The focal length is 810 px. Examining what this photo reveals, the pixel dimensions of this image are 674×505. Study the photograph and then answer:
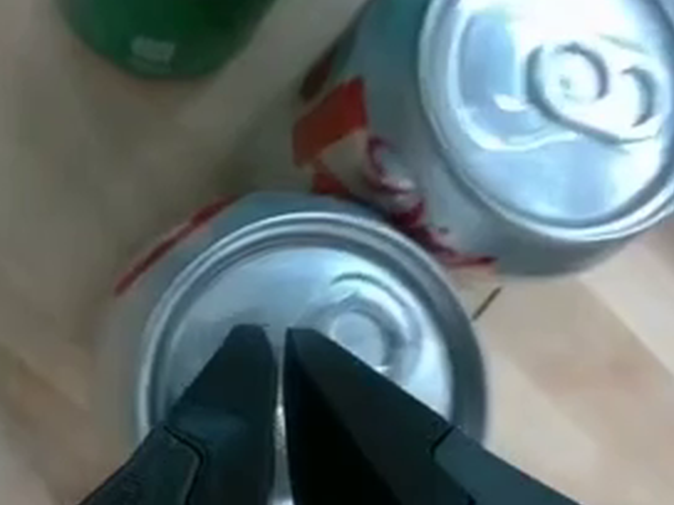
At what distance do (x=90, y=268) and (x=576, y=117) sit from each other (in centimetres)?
14.4

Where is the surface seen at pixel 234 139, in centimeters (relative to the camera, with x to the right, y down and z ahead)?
(-3.1, -3.4, 24.0)

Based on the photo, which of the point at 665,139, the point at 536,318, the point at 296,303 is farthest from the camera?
the point at 536,318

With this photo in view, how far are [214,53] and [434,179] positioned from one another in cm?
10.1

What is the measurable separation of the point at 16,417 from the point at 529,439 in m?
0.186

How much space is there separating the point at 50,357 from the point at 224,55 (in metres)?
0.120

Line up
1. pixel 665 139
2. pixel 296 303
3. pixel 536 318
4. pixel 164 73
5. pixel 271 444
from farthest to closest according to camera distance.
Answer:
pixel 536 318 → pixel 164 73 → pixel 665 139 → pixel 296 303 → pixel 271 444

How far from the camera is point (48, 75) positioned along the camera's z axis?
0.225 meters

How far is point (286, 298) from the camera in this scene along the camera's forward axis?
0.120 m

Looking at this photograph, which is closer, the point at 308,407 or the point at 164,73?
the point at 308,407

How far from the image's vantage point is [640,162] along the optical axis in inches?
5.47

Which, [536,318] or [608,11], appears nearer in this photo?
[608,11]

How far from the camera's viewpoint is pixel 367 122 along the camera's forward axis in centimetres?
13.7

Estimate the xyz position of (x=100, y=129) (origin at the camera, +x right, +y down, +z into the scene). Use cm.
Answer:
(-7.0, -3.6, 22.8)

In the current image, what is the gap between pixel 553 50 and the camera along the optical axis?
0.441 ft

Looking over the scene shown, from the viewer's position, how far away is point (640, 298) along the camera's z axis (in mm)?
332

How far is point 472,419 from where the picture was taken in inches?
4.96

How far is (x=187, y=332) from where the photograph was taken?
0.382ft

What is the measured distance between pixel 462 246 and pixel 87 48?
143mm

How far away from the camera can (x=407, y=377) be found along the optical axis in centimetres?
12.3

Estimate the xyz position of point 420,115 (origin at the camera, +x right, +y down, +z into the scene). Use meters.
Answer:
(0.012, -0.021, 0.128)

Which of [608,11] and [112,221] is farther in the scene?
[112,221]
